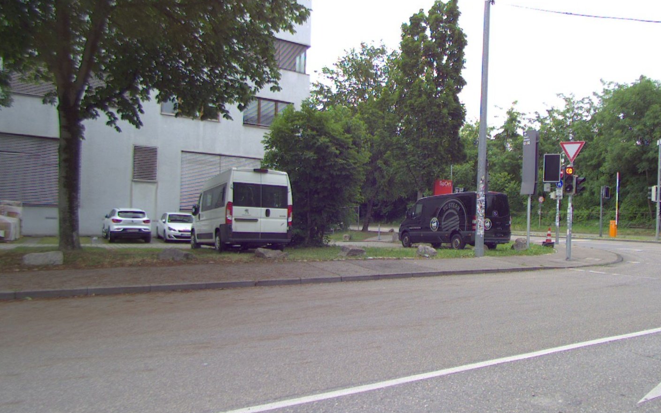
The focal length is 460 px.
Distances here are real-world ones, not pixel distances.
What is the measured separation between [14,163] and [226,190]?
17.4 metres

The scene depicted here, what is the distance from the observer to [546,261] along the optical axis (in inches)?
550

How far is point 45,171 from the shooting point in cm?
2554

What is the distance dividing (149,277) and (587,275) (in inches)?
411

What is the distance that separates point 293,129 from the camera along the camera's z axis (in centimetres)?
1854

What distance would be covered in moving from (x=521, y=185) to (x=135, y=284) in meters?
16.3

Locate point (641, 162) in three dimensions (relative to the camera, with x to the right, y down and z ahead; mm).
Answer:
(25047, -3443, 35231)

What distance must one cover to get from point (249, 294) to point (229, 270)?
1.94 meters

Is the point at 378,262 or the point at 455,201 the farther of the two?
the point at 455,201

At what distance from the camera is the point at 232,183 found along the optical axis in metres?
13.7

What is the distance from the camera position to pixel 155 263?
11122 millimetres

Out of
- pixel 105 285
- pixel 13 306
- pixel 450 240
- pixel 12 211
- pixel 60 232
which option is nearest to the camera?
pixel 13 306

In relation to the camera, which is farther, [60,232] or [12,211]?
[12,211]

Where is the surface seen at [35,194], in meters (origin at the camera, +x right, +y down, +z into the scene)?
(-15.08, -0.58, 25.34)

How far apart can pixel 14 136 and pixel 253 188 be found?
17.8m

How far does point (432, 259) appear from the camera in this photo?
534 inches

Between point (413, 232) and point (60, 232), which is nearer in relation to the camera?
point (60, 232)

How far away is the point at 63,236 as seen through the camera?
39.2 feet

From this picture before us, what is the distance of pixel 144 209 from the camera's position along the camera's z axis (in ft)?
90.4

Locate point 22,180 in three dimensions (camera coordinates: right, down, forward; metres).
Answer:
(-15.57, -1.23, 25.07)

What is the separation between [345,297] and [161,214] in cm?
2224

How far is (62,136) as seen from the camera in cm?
1195

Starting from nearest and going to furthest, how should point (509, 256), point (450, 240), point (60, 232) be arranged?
1. point (60, 232)
2. point (509, 256)
3. point (450, 240)
